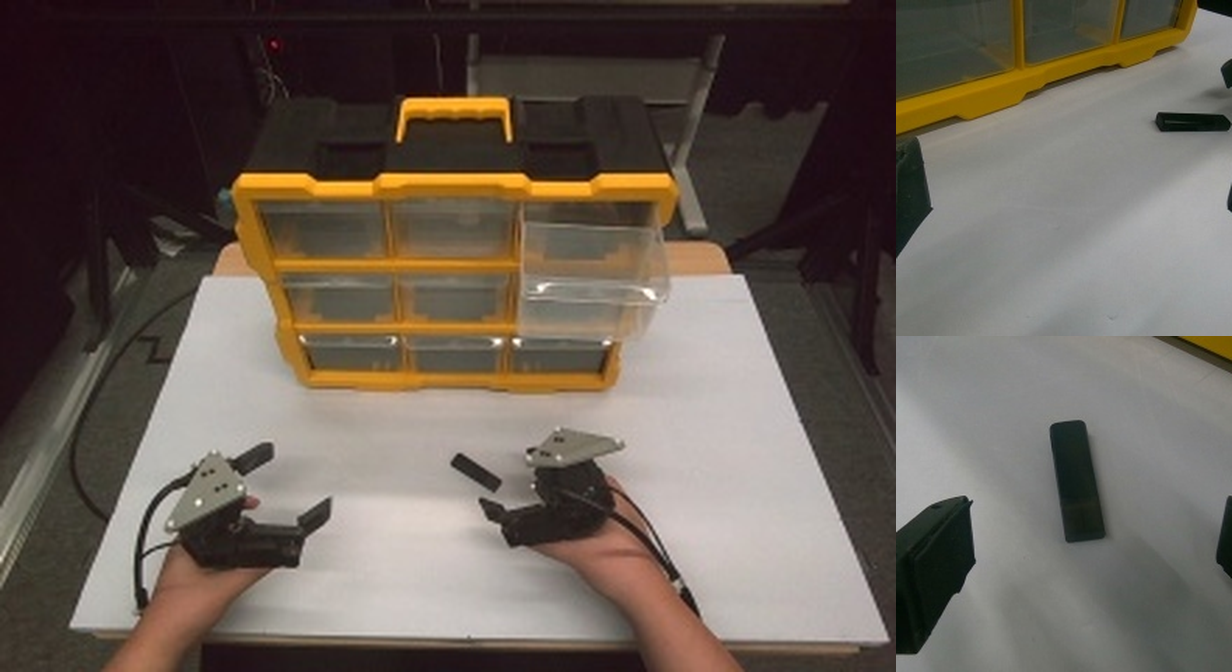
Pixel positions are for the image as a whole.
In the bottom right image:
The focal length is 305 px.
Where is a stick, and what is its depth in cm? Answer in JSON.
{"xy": [1076, 479], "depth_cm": 12.8}
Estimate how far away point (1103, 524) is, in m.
0.127
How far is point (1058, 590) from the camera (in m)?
0.113
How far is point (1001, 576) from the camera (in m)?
0.117
